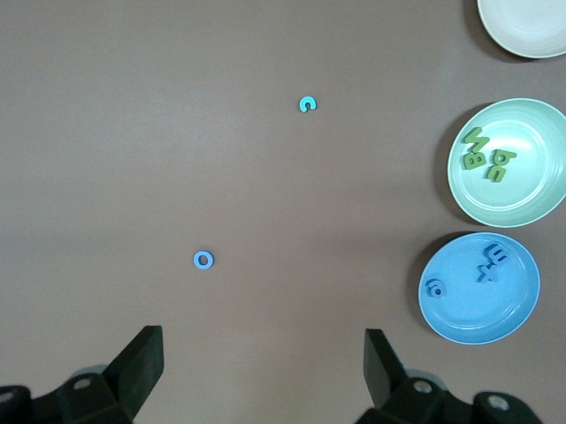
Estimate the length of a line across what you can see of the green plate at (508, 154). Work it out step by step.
Actual size ~ 19.6 cm
Opposite edges: (506, 100), (506, 227)
Size in pixels = 227 - 100 = 127 px
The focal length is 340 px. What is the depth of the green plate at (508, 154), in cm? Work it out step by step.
Distance = focal length * actual size / size in pixels = 340 * 19.6 / 127 = 52.5 cm
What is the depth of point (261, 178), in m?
0.564
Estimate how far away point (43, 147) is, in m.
0.563
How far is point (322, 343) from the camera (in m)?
0.614
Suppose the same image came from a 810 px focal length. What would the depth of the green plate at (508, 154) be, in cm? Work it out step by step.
Distance = focal length * actual size / size in pixels = 810 * 19.6 / 127 = 125.0 cm
